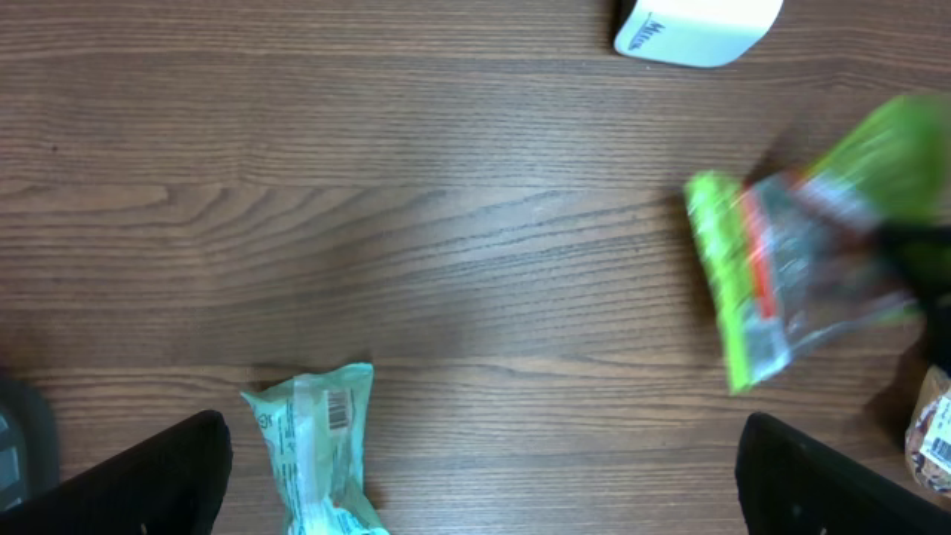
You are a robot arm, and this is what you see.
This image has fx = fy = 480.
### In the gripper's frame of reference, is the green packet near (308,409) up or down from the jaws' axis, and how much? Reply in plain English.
Go 5.7 in down.

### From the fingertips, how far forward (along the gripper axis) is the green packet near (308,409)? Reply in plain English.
Something like 6.5 in.

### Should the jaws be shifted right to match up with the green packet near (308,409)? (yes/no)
no

